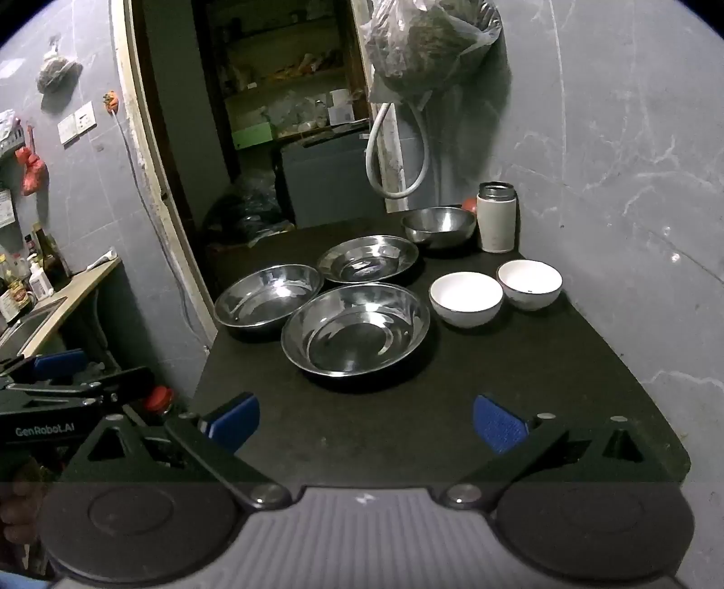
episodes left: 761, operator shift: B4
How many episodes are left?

There are 761 episodes left.

So how far away from us is the white flask located at [497, 217] in this picture? Measure in m.

0.497

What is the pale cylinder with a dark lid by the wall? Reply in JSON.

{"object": "flask"}

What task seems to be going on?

Someone seems to be using a gripper to handle or arrange dishes on a dark table.

Checking: how far is the surface at [609, 356] from my camera right now? Measure in m.

0.306

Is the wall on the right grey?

Yes, it's grey.

Compare the depth of the surface at [281, 28] and the surface at [338, 322]. Which is farther?

surface at [281, 28]

